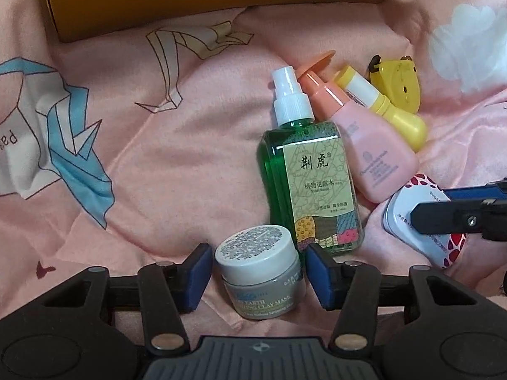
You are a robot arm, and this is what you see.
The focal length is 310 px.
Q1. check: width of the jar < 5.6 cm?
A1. Yes.

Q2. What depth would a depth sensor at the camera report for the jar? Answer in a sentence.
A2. The jar is at a depth of 12.4 cm.

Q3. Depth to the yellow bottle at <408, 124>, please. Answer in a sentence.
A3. Seen from the camera, the yellow bottle at <408, 124> lies at a depth of 20.3 cm.

